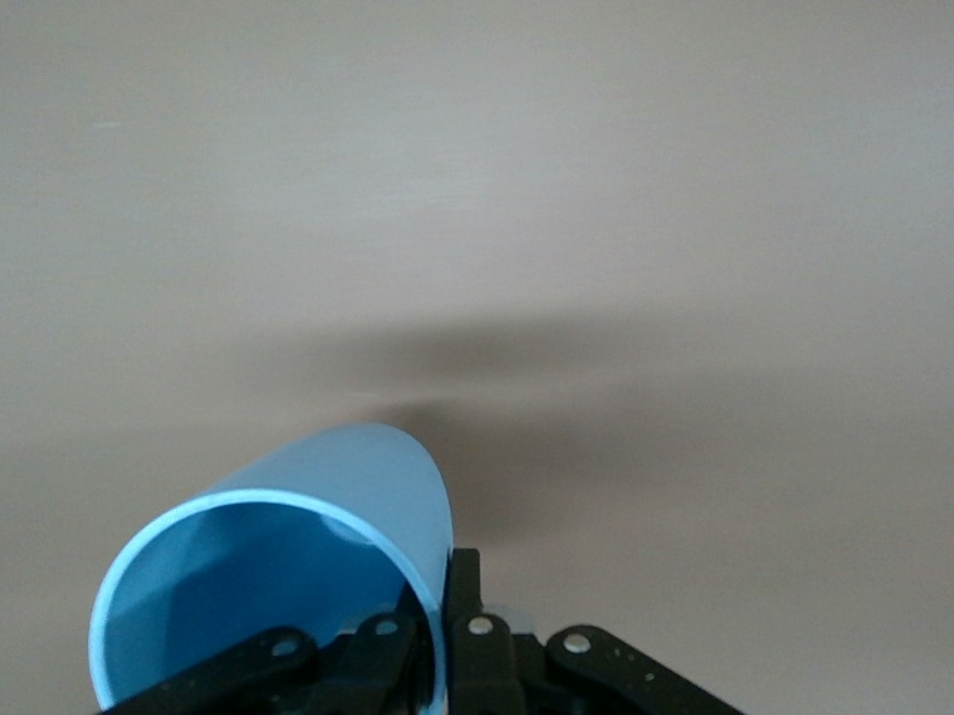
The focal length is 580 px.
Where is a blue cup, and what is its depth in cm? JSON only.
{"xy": [309, 539], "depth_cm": 21.5}
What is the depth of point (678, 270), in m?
0.29
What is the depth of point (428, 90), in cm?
26.7
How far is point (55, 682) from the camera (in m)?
0.32
